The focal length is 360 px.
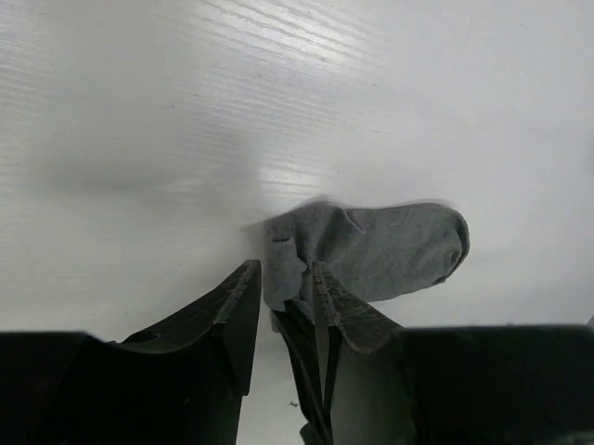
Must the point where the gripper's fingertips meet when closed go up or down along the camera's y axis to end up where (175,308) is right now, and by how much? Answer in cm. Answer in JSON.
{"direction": "down", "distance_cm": 3.2}

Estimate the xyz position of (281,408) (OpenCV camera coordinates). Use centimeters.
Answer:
(-1.6, 15.9, 31.7)

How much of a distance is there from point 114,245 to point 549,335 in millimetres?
187

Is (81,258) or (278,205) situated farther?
(278,205)

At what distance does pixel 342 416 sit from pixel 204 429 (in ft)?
0.090

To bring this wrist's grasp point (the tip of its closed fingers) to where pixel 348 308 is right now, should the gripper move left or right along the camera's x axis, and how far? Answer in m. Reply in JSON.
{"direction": "right", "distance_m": 0.018}

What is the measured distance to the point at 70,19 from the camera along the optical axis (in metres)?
0.132

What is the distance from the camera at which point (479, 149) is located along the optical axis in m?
0.263

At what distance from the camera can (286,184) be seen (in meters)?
0.207

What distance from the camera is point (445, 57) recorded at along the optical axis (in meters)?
0.211

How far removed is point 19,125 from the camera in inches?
5.53

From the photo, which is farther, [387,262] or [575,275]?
[575,275]

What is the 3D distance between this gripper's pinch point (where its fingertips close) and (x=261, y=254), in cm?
7.6

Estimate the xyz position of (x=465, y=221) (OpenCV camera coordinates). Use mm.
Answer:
(137, -5, 298)

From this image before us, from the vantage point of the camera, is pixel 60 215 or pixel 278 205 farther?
pixel 278 205

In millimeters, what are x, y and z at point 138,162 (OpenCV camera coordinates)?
(-74, -30, 166)

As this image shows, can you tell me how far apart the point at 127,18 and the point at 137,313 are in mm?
149

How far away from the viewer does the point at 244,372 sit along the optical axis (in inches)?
4.14

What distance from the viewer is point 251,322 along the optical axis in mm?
120

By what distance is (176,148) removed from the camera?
17.1 centimetres

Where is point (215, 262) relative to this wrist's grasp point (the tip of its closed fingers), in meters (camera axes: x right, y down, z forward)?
(-0.043, 0.004, 0.063)

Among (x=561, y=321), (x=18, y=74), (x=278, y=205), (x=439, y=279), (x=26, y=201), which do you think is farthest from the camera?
(x=561, y=321)

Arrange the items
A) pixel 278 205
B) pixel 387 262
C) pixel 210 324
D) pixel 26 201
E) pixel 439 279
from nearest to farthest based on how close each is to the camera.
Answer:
pixel 210 324 → pixel 26 201 → pixel 278 205 → pixel 387 262 → pixel 439 279

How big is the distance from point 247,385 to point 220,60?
134mm

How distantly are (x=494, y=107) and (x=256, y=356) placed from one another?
0.245m

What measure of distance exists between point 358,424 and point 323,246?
179 millimetres

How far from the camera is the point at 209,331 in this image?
0.254 feet
